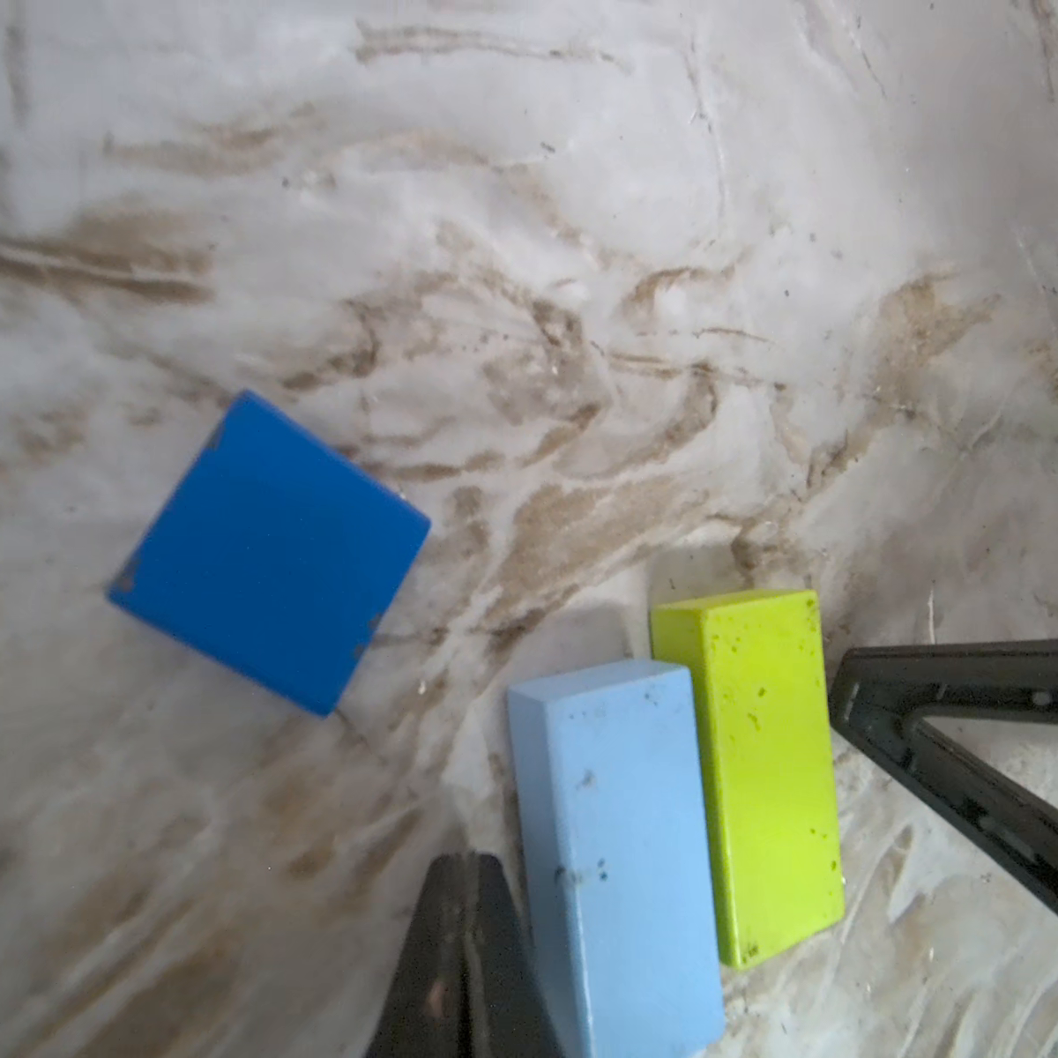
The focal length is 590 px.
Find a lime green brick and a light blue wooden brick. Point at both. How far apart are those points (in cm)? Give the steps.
Lime green brick: at (750, 644), depth ≈ 10.8 cm
Light blue wooden brick: at (603, 725), depth ≈ 9.5 cm
Difference across the image ≈ 3.1 cm
Depth difference = 10.8 − 9.5 = 1.3 cm
Distance = √(difference across the image² + depth difference²) = √(3.1² + 1.3²) = 3.4 cm
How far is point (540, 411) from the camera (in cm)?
11.0
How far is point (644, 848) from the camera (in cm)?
9.8
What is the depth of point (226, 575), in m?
0.074
